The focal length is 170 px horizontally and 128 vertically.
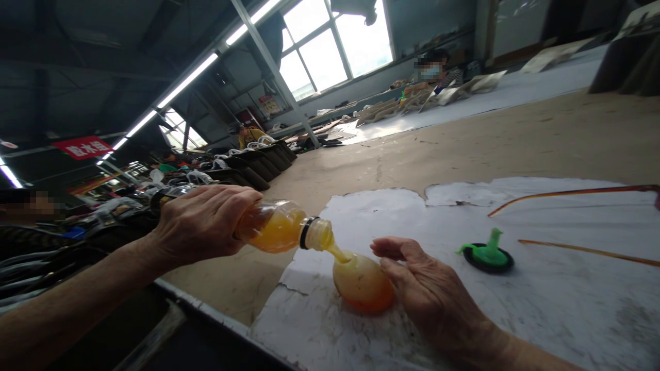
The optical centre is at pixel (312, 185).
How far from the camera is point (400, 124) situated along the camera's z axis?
0.94m

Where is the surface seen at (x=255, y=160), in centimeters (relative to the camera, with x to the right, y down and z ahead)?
(-25.9, -15.4, 75.7)

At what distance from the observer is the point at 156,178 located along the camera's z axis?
2526 millimetres

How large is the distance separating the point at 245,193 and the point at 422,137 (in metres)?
0.70

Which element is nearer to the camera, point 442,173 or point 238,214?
point 238,214

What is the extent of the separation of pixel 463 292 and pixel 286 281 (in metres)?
0.23

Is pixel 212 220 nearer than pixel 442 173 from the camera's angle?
Yes

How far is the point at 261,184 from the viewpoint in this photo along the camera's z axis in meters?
0.71

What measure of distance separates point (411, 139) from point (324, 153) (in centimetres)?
39.4

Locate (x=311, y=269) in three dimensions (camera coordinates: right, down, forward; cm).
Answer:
(-0.1, 18.1, 27.0)

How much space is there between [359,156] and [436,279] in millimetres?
589

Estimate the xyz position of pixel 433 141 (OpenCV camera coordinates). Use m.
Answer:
(0.407, -0.200, 0.557)

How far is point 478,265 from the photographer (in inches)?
7.52

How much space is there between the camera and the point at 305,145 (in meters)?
1.09

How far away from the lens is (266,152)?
0.80 metres

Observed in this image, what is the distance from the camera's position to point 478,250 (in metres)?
0.19

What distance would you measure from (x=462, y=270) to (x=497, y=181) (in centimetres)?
24.4

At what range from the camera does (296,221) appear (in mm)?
157

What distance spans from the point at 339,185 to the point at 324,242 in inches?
14.79

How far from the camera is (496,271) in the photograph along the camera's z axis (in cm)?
18.1
